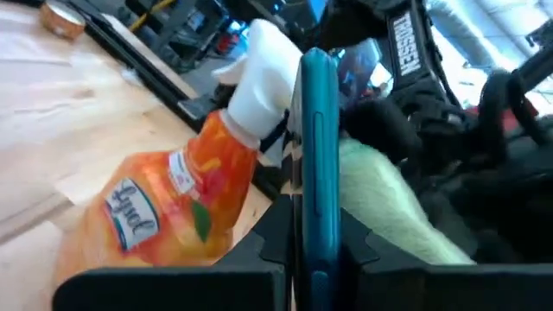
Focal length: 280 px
1. Say the depth of pixel (145,189).
20.4 centimetres
2. Please tell me the depth of pixel (458,204) as seen from the camera.
17.0 centimetres
3. quick check: pixel (329,201) or pixel (31,15) closer to cam?
Pixel (329,201)
